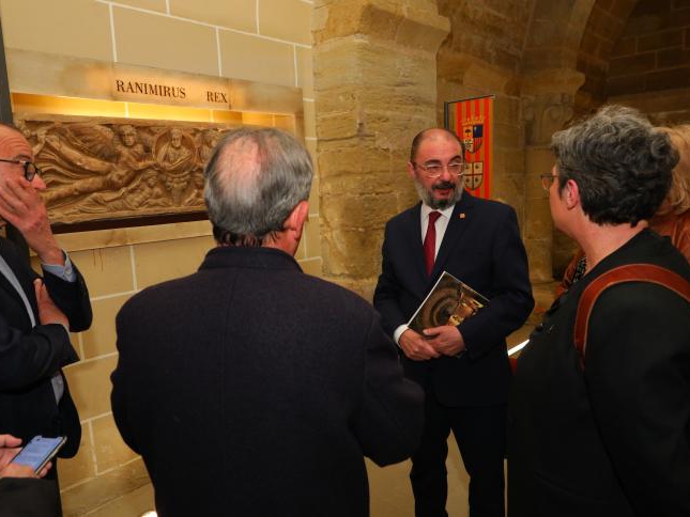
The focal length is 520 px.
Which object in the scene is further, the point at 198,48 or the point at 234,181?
the point at 198,48

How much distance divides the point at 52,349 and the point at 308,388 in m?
0.99

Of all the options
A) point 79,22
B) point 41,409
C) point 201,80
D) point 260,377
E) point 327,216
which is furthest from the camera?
point 327,216

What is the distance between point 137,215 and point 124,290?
413mm

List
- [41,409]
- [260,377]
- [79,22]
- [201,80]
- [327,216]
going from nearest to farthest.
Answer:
[260,377], [41,409], [79,22], [201,80], [327,216]

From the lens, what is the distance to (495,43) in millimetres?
5803

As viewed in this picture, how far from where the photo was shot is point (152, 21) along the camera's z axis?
2.79 metres

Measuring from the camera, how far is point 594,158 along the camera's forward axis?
1.29m

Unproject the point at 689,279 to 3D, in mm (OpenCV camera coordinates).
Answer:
(832, 50, 1288)

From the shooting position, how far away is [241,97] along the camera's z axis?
3237 mm

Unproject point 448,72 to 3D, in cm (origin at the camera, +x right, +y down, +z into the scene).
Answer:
(105, -189, 532)

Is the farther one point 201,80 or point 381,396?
point 201,80

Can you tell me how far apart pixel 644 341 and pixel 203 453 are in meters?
0.94

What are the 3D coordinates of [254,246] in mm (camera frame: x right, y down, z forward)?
(-194, -26, 1107)

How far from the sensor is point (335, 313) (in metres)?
1.05

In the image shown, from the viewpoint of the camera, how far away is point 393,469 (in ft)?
9.99

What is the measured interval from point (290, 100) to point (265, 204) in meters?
2.67

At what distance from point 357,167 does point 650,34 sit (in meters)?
6.58

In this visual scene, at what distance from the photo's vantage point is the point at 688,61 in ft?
24.6

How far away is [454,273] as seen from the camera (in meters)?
2.18

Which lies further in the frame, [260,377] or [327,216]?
[327,216]

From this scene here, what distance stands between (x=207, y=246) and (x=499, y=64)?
4335 mm

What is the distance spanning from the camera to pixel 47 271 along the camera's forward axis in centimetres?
180
